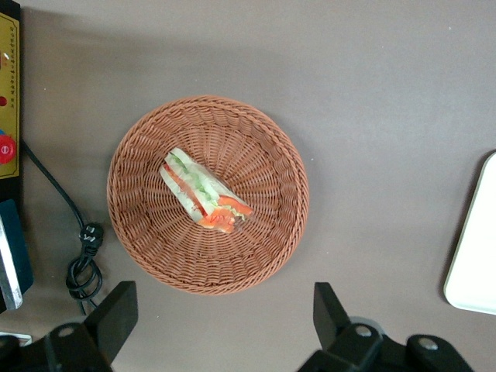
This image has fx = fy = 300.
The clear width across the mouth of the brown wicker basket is 10.8 inches.
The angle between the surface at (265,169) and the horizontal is 5°.
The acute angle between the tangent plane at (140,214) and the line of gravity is 32°.
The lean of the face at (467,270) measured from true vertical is 89°.
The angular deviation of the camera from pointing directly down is 11°.
